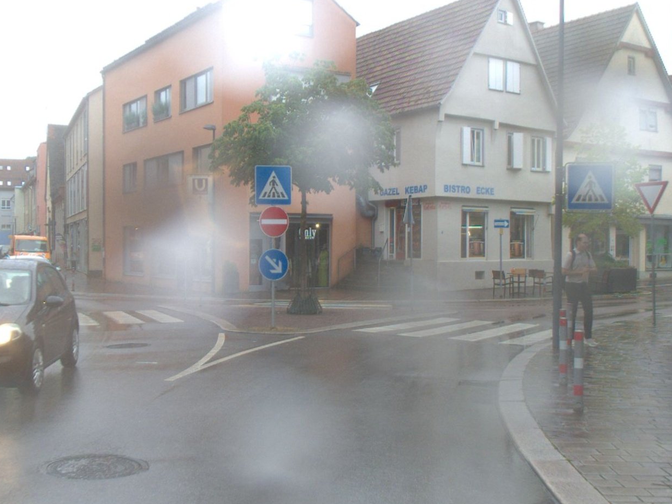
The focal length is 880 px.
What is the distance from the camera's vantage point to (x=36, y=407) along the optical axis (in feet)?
31.1

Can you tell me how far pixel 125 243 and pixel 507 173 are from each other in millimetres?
18706

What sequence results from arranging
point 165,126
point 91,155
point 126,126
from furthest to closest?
point 91,155 > point 126,126 > point 165,126

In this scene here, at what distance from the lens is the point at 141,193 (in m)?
40.7

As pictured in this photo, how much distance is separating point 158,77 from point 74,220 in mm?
24305

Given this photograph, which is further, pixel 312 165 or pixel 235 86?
pixel 235 86

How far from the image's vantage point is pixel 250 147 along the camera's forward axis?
69.8 feet

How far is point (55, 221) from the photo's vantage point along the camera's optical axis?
7513cm

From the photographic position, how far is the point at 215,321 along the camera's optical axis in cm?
1908

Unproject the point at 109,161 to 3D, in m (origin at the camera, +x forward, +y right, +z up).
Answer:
(44.73, -11.66, 4.46)

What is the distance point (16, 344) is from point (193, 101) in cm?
2726

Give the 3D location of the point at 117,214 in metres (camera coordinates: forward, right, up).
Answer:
(43.74, -11.01, 1.82)

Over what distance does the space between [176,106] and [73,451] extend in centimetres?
3151

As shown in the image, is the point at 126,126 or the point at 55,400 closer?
the point at 55,400

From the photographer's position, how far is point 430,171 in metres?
33.6

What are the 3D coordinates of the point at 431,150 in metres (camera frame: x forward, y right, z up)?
(33.57, 3.57, 3.64)

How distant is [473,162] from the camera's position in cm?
3468

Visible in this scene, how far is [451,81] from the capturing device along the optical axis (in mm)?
33690

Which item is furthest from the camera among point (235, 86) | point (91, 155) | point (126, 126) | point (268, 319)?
point (91, 155)

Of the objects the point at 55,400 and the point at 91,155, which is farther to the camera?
the point at 91,155

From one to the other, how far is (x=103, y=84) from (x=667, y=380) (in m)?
38.5

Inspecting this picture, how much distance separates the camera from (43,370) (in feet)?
31.9

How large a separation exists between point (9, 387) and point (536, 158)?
3093 centimetres
